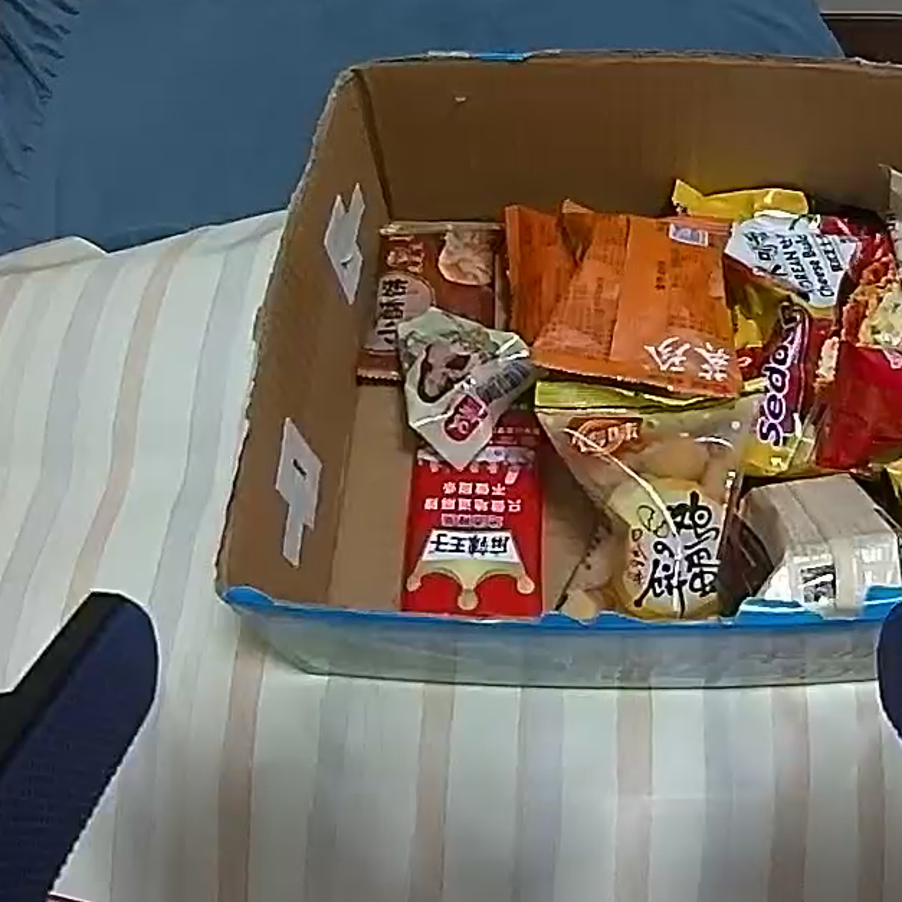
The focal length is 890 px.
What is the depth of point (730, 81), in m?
0.348
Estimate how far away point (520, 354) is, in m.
0.347
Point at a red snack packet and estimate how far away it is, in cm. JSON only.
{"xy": [892, 397], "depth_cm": 30.6}
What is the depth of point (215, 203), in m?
0.895
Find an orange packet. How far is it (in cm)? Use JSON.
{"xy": [645, 307], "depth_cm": 32.8}
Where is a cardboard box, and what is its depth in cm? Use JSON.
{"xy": [420, 138], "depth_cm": 38.7}
